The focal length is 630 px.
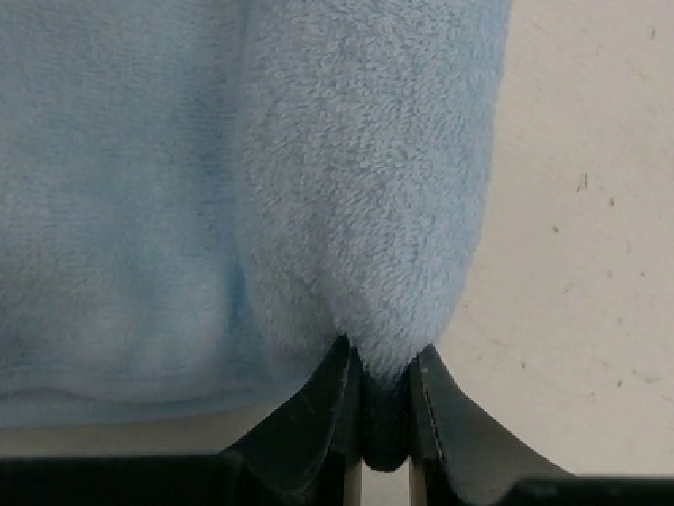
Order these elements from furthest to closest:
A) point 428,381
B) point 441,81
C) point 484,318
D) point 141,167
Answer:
point 484,318, point 141,167, point 441,81, point 428,381

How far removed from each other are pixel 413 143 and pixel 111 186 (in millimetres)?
73

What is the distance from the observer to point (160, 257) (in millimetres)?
156

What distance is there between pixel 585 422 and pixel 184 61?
7.10 inches

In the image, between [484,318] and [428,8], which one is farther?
[484,318]

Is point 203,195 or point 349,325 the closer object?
point 349,325

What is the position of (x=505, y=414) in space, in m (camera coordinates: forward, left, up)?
(0.208, -0.058, -0.056)

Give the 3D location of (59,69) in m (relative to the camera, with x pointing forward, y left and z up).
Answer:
(0.156, 0.066, 0.044)

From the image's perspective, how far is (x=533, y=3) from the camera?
0.21 m

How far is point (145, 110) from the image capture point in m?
0.16

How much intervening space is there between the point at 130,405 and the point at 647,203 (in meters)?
0.19

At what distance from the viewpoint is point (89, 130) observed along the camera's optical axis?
15.6 centimetres

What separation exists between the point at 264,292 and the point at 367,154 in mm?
38

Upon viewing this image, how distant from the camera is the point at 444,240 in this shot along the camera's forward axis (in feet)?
0.44

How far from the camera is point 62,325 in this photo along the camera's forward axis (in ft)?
0.49

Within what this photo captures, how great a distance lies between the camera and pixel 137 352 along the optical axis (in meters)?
0.15

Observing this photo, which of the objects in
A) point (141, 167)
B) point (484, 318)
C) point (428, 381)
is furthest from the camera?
point (484, 318)

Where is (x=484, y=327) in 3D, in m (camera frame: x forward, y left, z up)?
(0.204, -0.049, -0.025)

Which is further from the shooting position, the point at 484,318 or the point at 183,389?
the point at 484,318

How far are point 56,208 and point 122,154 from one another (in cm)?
2.0

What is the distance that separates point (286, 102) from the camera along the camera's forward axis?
14.0 centimetres

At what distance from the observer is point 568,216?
0.707 feet

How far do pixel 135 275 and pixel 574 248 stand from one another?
14.7 cm
